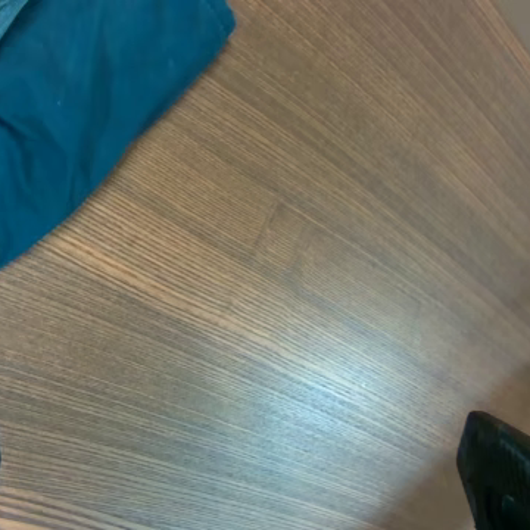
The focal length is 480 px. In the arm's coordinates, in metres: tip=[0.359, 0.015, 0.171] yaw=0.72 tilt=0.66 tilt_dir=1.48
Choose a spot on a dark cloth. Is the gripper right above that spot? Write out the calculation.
Dark cloth: at (99, 59)
Where the gripper would land: (60, 319)
Error right in the image ≈ 0.014 m
Error up in the image ≈ 0.134 m
Image right, in the arm's axes = (cos(yaw), sin(yaw)) = (cos(0.72), sin(0.72)) = (0.752, 0.659)
Image up, in the arm's axes = (-sin(yaw), cos(yaw)) = (-0.659, 0.752)
Move = error right × image right + error up × image up = 0.014 × (0.752, 0.659) + 0.134 × (-0.659, 0.752) = (-0.078, 0.110) m
New position = tip + move = (0.359, 0.015) + (-0.078, 0.110) = (0.281, 0.125) m
Length of the move = √((-0.078)² + 0.110²) = 0.135 m
Lined up (within 0.02 m)? 0.135 ≥ 0.02, so no
